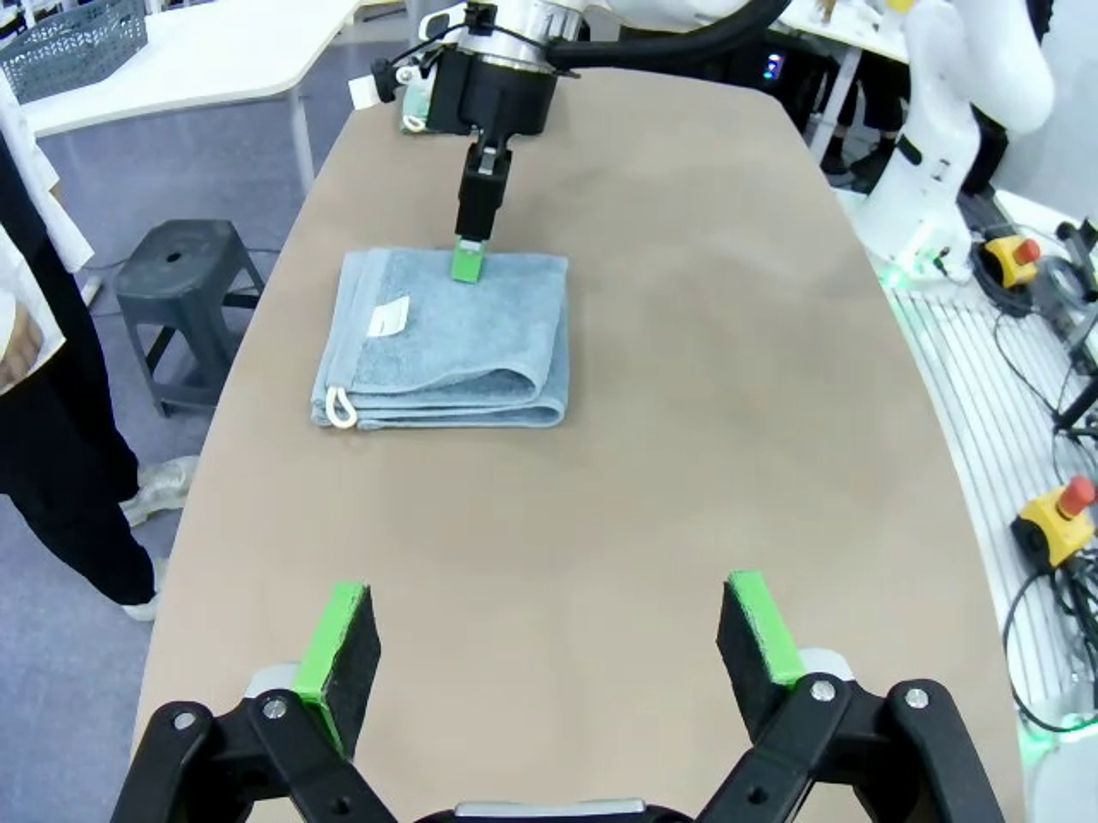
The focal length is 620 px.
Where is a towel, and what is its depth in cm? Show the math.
Location: (429, 350)
Edge pixels: (328, 338), (567, 338)
Apparent span = 567 − 328 = 239 px
True span ≈ 18.9 cm
Distance = focal length × true span ÷ apparent span = 620 × 18.9 ÷ 239 = 49.0 cm
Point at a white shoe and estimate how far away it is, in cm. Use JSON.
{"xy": [165, 480], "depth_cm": 125.0}
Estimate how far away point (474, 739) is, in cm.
31.8
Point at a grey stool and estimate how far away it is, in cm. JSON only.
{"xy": [174, 287], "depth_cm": 113.3}
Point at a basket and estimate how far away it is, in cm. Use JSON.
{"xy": [78, 47], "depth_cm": 73.3}
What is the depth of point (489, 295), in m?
0.50
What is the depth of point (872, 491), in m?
0.43
